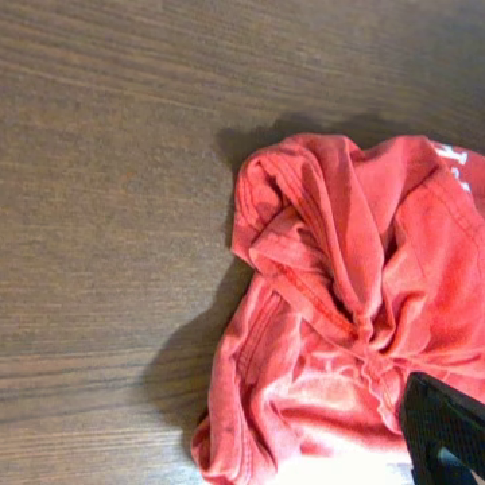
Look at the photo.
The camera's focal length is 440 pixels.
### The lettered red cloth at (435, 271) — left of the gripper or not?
No

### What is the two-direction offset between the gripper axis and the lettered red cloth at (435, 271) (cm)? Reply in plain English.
The in-plane displacement from the gripper axis to the lettered red cloth at (435, 271) amounts to 16.0 centimeters to the right and 6.9 centimeters down.

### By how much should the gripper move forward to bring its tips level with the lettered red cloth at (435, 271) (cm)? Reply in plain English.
Along the tool axis, the lettered red cloth at (435, 271) sits beyond the tool tip by 17.7 centimeters.

